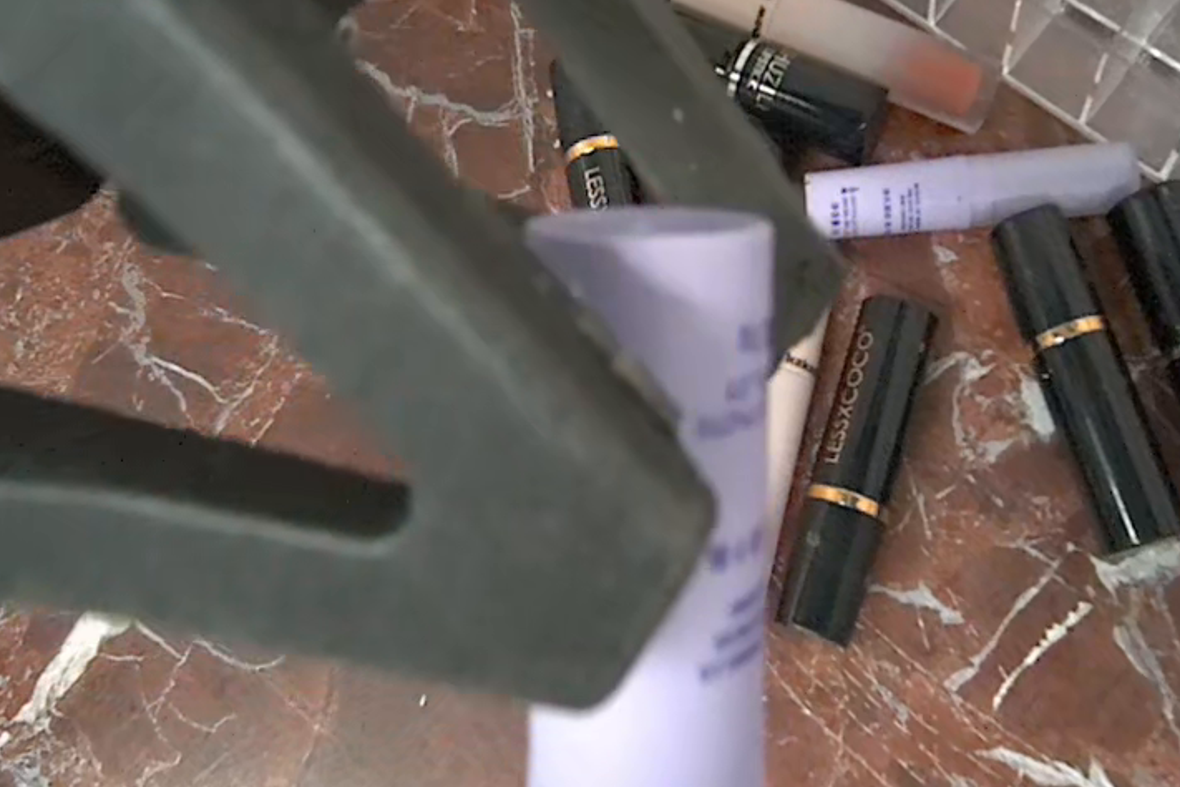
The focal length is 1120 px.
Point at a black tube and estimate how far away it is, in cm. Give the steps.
Pixel: (1086, 381)
Edges: (1019, 213), (1148, 542)
Apparent size = √((1148 - 1019)² + (542 - 213)²) = 353 px
Real size ≈ 7.7 cm
Distance = focal length · real size / apparent size = 1120 · 7.7 / 353 = 24.4 cm
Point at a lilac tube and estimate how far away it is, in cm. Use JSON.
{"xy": [643, 774], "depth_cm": 7.5}
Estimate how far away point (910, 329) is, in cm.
27.3
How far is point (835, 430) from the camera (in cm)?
26.9
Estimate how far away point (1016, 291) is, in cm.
27.3
